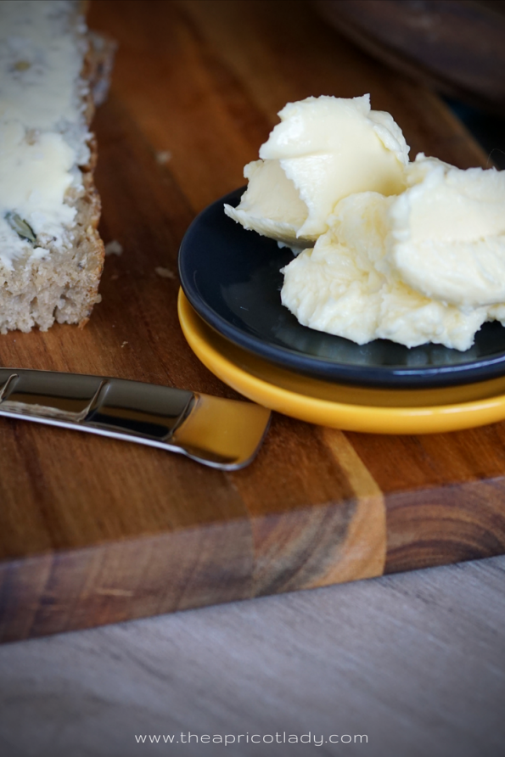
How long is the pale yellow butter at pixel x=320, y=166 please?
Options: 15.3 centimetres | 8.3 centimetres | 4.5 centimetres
4.5 centimetres

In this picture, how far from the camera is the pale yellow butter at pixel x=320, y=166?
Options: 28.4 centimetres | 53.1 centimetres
28.4 centimetres

